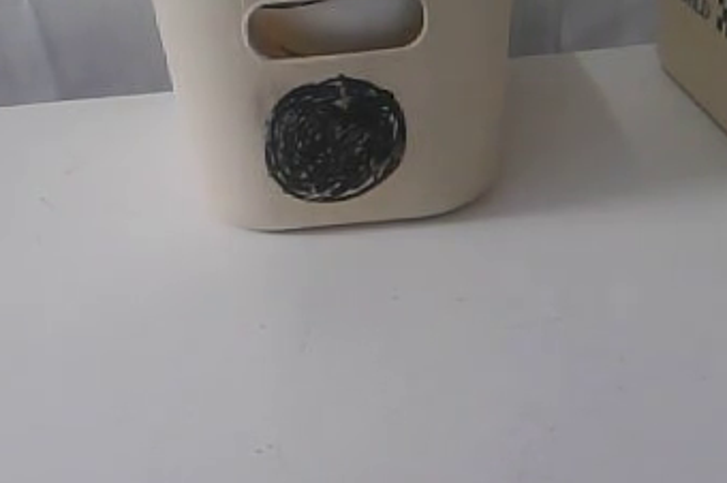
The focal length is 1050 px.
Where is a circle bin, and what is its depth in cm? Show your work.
Location: (379, 133)
Opposite edges: (167, 53), (507, 53)
Size in pixels = 507 - 167 = 340 px
Actual size ≈ 15.5 cm
Depth = focal length * actual size / size in pixels = 1050 * 15.5 / 340 = 47.9 cm
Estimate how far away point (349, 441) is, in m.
0.391
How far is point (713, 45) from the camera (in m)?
0.560
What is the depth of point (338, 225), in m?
0.531
